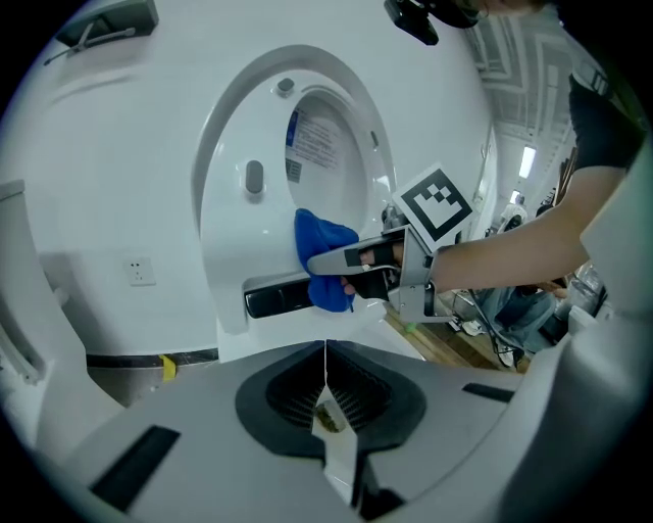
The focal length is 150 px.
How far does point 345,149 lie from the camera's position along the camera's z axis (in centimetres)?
32.4

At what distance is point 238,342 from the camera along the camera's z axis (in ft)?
0.622

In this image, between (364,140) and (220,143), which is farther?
(364,140)

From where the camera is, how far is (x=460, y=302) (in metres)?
0.950

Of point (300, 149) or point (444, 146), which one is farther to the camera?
point (444, 146)

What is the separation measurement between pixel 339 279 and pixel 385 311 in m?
0.225

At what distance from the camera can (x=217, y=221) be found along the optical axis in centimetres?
14.5

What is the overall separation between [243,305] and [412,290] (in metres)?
0.219

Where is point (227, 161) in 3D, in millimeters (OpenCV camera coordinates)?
(-111, -112, 138)

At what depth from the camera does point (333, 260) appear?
179 mm

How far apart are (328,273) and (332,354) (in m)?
0.105

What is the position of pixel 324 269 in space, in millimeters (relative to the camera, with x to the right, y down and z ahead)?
(-1, 8, 190)

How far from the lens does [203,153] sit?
12.1 cm

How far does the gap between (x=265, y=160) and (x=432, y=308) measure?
26.9 centimetres

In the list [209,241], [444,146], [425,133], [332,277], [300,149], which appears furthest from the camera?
[444,146]

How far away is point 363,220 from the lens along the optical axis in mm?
421

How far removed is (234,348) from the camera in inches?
7.20
